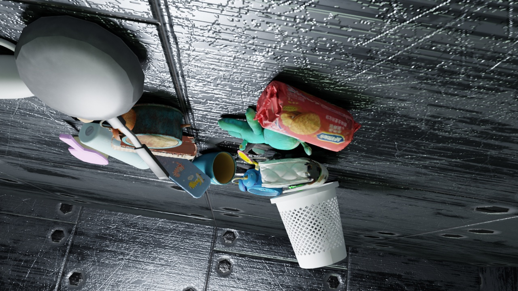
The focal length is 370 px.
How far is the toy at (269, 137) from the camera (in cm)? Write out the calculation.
Opposite edges: (218, 121), (311, 153)
True size ~ 18.9 cm
Apparent size = sqrt((311 - 218)**2 + (153 - 121)**2) = 98 px
Depth = focal length * true size / apparent size = 370 * 18.9 / 98 = 71.4 cm
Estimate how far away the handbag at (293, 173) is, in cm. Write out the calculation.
Opposite edges: (261, 180), (328, 171)
True size ~ 15.5 cm
Apparent size = sqrt((328 - 261)**2 + (180 - 171)**2) = 68 px
Depth = focal length * true size / apparent size = 370 * 15.5 / 68 = 84.3 cm
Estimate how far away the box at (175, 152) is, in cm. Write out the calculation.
Opposite edges: (111, 143), (196, 155)
True size ~ 19.1 cm
Apparent size = sqrt((196 - 111)**2 + (155 - 143)**2) = 86 px
Depth = focal length * true size / apparent size = 370 * 19.1 / 86 = 82.2 cm
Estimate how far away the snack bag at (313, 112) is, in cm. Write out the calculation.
Opposite edges: (258, 98), (352, 138)
True size ~ 16.5 cm
Apparent size = sqrt((352 - 258)**2 + (138 - 98)**2) = 102 px
Depth = focal length * true size / apparent size = 370 * 16.5 / 102 = 59.9 cm
